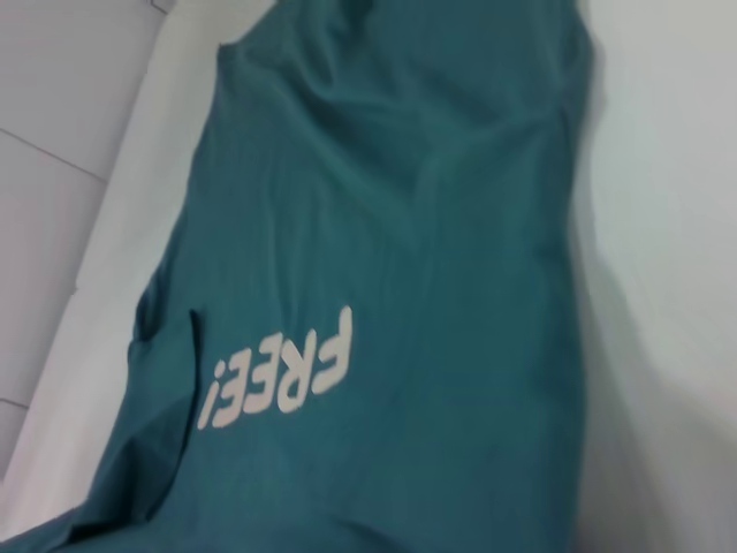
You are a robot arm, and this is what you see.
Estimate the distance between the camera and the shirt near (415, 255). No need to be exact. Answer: 374 millimetres
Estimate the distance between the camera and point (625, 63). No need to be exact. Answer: 318 millimetres
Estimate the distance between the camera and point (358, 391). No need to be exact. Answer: 366 millimetres
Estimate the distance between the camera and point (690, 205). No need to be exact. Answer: 266 millimetres
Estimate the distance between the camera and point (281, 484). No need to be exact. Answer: 387 millimetres
